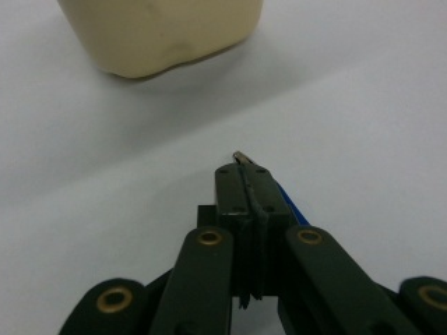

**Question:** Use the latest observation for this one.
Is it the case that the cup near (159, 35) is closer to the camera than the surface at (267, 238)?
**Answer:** no

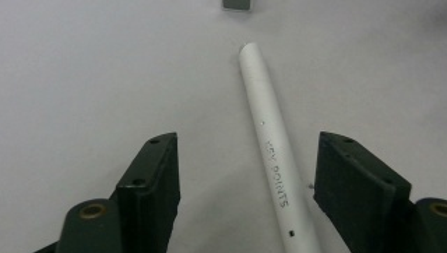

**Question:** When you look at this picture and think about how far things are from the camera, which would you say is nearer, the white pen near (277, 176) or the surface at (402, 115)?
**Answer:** white pen near (277, 176)

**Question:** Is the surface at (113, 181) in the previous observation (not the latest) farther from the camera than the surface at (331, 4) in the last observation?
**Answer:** no

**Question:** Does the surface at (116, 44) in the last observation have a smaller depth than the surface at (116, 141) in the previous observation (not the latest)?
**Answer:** no

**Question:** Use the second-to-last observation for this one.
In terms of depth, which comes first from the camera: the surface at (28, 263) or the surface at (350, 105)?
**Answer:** surface at (28, 263)

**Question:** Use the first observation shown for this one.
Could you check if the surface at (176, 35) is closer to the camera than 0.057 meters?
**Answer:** no

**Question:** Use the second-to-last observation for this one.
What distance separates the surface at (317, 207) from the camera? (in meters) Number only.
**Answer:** 0.114

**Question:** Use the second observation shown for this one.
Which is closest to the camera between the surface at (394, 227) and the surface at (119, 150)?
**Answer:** surface at (394, 227)

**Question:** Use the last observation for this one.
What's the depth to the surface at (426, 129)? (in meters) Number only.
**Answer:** 0.142

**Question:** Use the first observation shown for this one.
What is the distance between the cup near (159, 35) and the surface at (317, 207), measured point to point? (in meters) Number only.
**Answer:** 0.088

